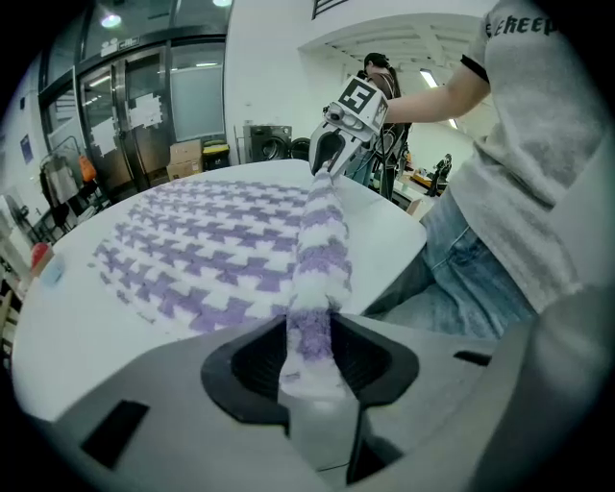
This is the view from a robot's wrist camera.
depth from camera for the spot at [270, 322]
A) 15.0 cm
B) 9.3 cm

B) 9.3 cm

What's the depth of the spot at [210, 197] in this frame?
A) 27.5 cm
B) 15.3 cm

A) 27.5 cm

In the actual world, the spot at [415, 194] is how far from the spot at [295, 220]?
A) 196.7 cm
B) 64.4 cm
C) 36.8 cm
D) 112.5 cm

A) 196.7 cm

